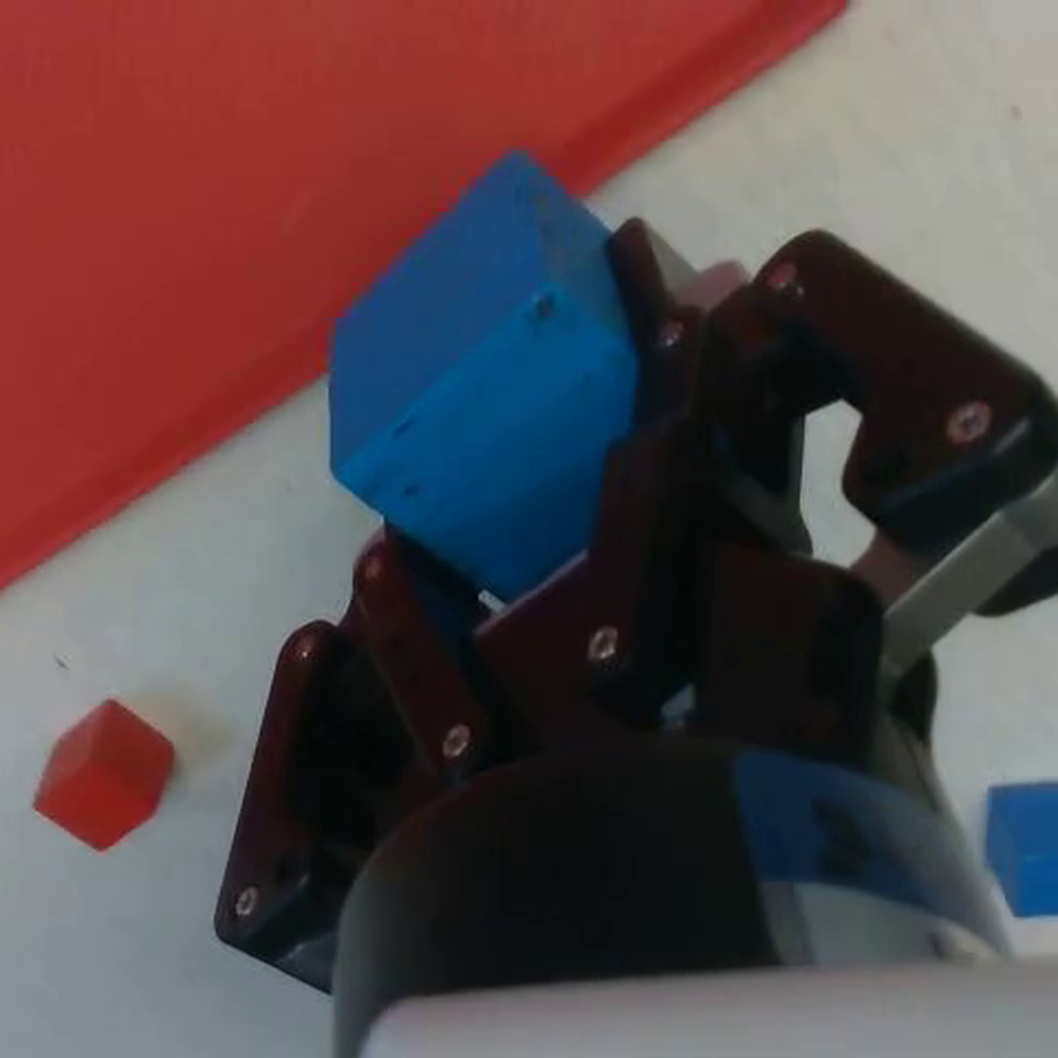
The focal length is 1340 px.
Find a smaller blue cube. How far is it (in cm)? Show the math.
Position in the image: (1021, 838)
Edges: (1021, 783), (1021, 915)
Size in the image = 915 − 783 = 132 px
Physical size ≈ 4.0 cm
Distance = focal length × physical size ÷ size in the image = 1340 × 4.0 ÷ 132 = 40.6 cm
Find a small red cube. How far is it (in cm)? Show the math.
Position in the image: (111, 765)
Edges: (69, 831), (142, 721)
Size in the image = √((142 − 69)² + (831 − 721)²) = 132 px
Physical size ≈ 4.0 cm
Distance = focal length × physical size ÷ size in the image = 1340 × 4.0 ÷ 132 = 40.6 cm
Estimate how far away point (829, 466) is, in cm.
35.9
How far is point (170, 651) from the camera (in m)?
0.41
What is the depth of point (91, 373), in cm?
36.0
